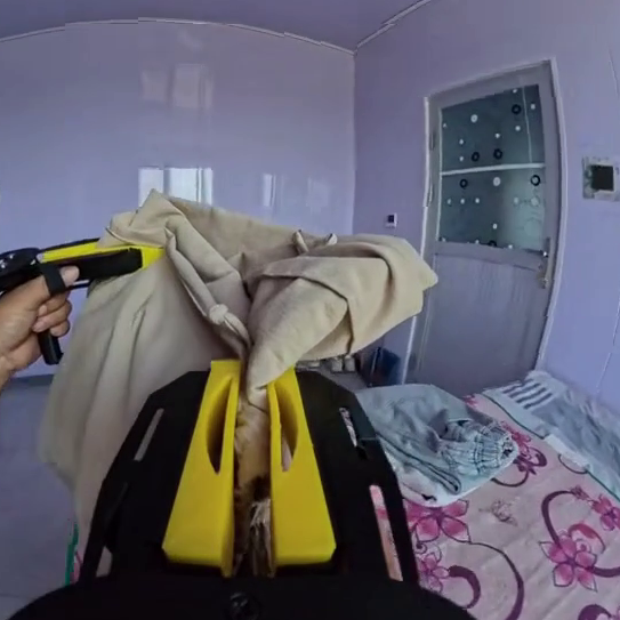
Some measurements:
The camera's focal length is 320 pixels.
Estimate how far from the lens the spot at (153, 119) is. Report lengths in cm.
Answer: Approx. 192 cm.
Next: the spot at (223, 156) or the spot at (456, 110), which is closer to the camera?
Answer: The spot at (456, 110).
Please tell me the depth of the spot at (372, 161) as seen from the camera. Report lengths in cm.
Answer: Approx. 240 cm.
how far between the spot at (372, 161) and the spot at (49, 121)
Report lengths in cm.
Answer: Approx. 240 cm.
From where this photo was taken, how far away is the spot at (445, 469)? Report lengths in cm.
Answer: Approx. 55 cm.
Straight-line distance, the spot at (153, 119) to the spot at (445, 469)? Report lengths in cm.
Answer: Approx. 255 cm.
